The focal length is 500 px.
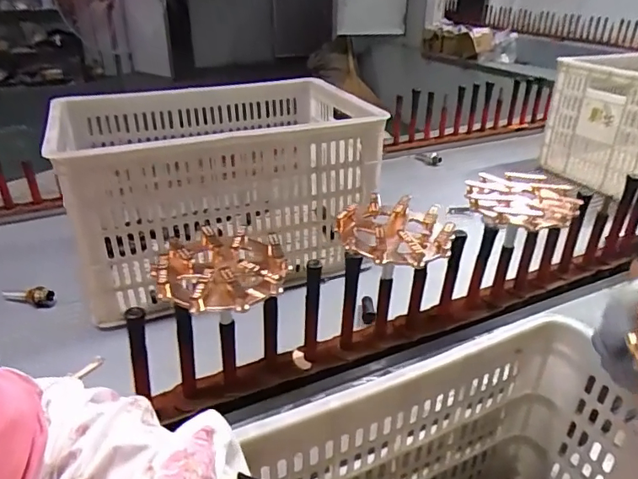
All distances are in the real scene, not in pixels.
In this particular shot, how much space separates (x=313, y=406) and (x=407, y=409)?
10.9 centimetres

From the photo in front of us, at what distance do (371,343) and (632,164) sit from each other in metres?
0.768

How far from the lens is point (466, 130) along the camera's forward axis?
1478mm

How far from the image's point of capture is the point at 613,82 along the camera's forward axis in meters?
1.027

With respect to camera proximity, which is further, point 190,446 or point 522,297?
point 522,297

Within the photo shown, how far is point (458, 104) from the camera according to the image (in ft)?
4.573

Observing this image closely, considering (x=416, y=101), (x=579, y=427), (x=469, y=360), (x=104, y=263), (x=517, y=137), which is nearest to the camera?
(x=469, y=360)

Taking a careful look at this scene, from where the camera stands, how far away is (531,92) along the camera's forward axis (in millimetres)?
1460

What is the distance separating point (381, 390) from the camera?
0.474m

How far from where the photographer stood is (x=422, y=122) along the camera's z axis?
1.303 meters

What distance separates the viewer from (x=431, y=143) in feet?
4.398

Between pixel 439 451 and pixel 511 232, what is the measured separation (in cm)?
30.1

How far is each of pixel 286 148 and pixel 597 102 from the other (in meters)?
0.751

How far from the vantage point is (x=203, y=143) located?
24.34 inches

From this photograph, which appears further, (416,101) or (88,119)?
(416,101)

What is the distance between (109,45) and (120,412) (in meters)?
2.655

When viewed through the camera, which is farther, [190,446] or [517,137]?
[517,137]

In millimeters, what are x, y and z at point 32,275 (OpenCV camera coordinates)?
(-497, 62, 859)

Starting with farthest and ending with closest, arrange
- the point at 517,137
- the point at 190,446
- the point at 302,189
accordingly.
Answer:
1. the point at 517,137
2. the point at 302,189
3. the point at 190,446

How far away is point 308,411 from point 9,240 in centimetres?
70.4

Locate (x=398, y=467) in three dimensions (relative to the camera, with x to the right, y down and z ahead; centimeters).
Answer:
(8.9, 25.7, 55.9)

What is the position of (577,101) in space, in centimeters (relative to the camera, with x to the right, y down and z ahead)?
(57.7, -30.7, 110.6)

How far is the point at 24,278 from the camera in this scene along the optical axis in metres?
0.861
